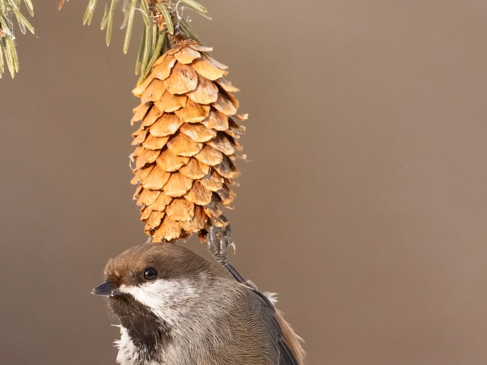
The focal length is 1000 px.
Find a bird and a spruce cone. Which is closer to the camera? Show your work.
Bird: pixel (235, 352), depth ≈ 34.3 cm
Spruce cone: pixel (184, 143), depth ≈ 30.3 cm
Depths: 30.3 < 34.3
Answer: spruce cone
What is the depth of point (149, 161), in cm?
31.0
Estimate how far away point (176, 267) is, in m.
0.321
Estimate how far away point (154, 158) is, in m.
0.309
